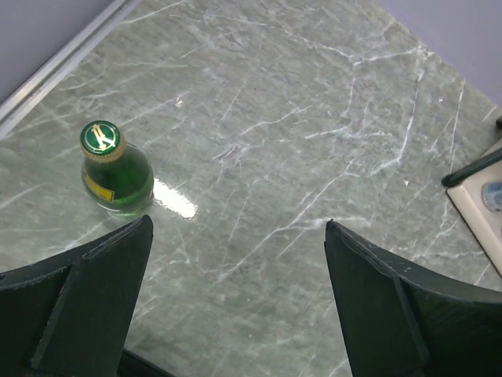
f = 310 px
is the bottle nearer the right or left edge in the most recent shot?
left

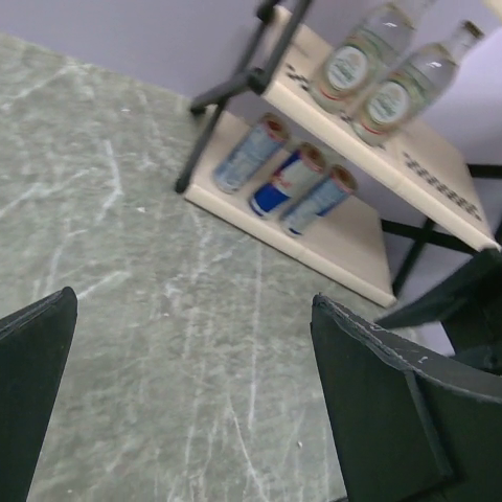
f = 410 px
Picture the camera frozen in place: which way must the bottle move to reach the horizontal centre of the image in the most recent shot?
left

